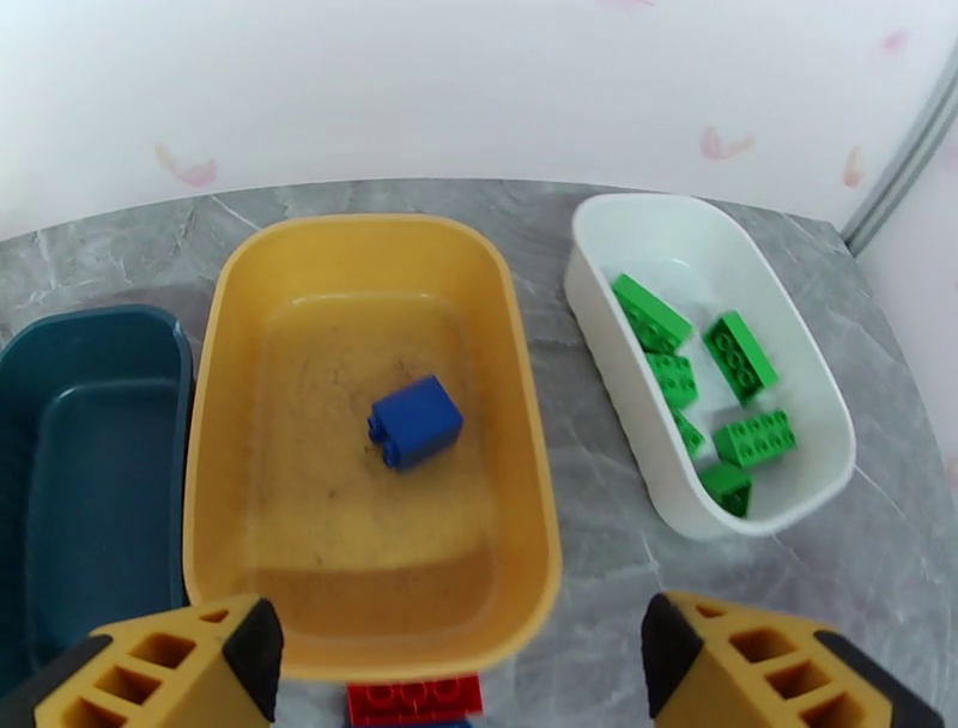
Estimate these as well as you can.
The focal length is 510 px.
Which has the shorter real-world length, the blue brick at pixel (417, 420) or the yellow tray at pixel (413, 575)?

blue brick

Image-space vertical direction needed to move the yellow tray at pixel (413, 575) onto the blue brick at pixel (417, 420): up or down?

up

